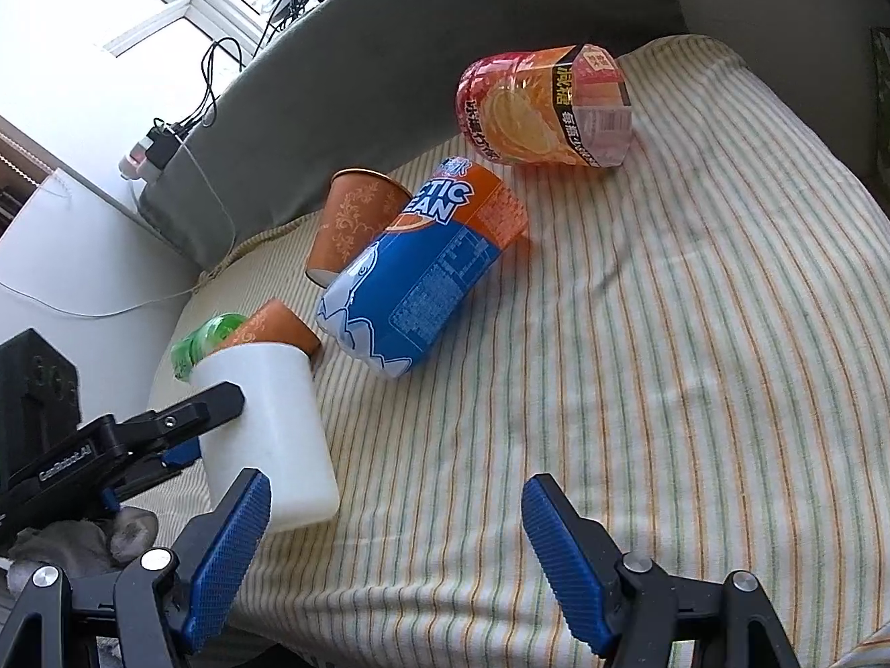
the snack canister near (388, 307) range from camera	8 in
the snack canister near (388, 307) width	2 in
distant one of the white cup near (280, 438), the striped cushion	the white cup
